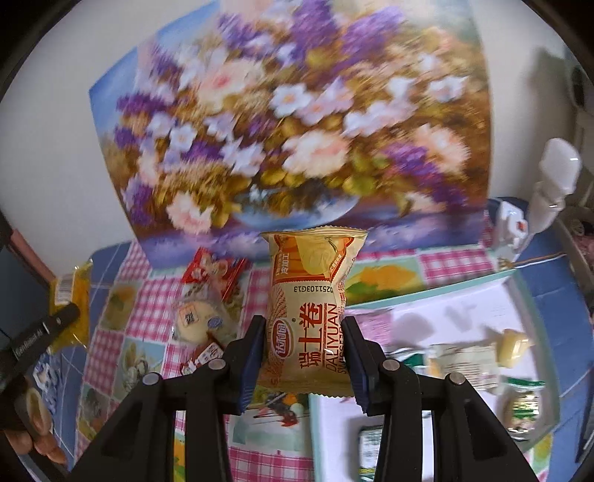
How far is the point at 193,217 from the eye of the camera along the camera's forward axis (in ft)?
1.02

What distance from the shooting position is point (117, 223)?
459mm

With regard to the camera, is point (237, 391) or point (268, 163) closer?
point (237, 391)

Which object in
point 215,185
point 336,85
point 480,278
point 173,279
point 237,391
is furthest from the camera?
point 173,279

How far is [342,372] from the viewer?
89 mm

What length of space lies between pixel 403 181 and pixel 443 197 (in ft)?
0.20

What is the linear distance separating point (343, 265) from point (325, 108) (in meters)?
0.20

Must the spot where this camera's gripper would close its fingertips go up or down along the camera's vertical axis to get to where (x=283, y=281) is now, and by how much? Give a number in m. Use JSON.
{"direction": "up", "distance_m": 0.027}

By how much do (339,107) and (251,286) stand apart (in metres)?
0.26

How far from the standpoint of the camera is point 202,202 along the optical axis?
0.30 m

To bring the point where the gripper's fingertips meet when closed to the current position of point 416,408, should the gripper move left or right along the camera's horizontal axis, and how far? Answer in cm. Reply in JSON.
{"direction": "right", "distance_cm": 3.3}

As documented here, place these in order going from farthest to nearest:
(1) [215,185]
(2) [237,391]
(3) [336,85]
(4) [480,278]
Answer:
(1) [215,185] → (4) [480,278] → (3) [336,85] → (2) [237,391]

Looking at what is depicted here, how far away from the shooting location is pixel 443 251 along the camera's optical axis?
0.29m

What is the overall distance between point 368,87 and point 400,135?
67 millimetres

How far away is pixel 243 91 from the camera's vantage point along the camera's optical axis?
7.96 inches

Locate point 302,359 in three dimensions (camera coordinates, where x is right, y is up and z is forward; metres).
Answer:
(0.001, -0.041, 0.090)

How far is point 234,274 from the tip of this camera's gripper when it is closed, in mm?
222

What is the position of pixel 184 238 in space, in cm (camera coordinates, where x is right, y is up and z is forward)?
(-19.0, 3.6, 33.8)

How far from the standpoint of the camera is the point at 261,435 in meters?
0.19

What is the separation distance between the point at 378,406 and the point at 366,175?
24.7cm

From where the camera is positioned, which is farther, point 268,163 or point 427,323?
point 268,163

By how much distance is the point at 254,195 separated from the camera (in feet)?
0.93

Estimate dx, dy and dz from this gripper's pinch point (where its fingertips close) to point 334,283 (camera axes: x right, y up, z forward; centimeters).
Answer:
(1.5, 2.6, -2.2)

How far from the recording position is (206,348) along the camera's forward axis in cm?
24.4

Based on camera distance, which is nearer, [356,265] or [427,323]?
[427,323]

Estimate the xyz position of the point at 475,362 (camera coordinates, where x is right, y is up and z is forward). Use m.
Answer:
(0.182, -0.107, 0.168)

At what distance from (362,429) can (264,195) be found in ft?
0.94
